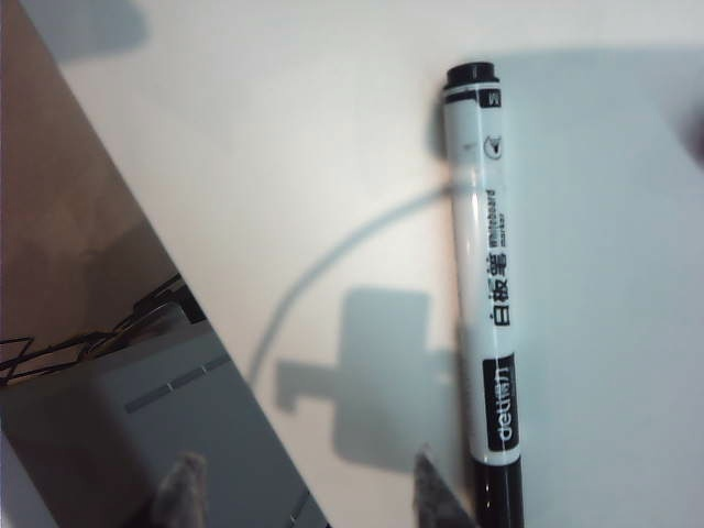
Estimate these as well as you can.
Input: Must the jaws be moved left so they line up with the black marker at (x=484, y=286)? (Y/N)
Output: N
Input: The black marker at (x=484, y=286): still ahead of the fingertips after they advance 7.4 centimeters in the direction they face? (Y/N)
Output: N
